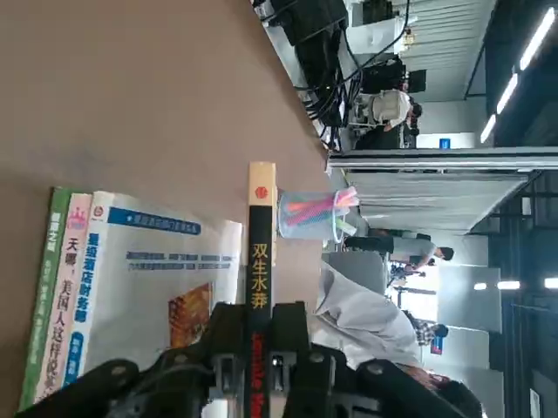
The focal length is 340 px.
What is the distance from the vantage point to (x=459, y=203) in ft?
15.977

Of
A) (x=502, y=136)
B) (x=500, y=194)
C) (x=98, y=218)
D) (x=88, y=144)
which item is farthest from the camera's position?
(x=502, y=136)

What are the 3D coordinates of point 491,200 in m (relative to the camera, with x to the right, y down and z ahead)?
(2.903, -0.165, 4.634)

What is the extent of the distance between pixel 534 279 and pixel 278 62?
6321mm

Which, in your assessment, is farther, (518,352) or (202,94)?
(518,352)

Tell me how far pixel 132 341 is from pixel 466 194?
5162mm

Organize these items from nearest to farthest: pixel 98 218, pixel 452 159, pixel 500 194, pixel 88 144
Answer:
1. pixel 98 218
2. pixel 88 144
3. pixel 452 159
4. pixel 500 194

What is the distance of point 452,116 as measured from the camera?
544.3cm

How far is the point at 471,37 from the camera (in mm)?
5178

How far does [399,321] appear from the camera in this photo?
1.165 m

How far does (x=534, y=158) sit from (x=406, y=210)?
4995mm

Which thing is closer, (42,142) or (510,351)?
(42,142)

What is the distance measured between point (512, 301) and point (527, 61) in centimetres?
374.1

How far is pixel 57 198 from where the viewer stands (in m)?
0.204

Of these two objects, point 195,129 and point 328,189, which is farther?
point 328,189

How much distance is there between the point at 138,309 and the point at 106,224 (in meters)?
0.061

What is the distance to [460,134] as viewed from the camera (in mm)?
5395

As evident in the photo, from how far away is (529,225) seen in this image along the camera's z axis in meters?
5.465

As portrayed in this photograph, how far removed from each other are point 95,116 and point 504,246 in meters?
6.908

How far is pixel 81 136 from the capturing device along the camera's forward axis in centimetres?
22.2

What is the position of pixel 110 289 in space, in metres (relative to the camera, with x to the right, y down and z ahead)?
(-0.099, 0.044, 0.193)

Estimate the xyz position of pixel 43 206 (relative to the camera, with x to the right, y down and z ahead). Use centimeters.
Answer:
(-14.3, -0.3, 20.0)

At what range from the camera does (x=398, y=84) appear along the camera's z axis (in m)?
5.437
